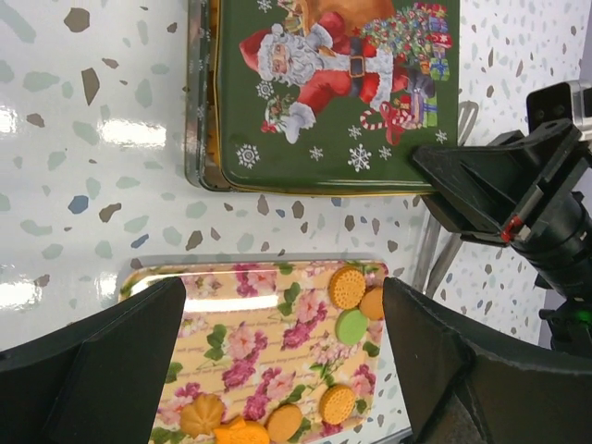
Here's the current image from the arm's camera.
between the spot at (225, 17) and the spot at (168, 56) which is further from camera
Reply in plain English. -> That's the spot at (168, 56).
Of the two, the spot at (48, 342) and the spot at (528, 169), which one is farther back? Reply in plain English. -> The spot at (528, 169) is the more distant one.
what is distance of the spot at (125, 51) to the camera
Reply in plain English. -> The spot at (125, 51) sits about 11.0 inches away.
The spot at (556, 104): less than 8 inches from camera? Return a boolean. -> false
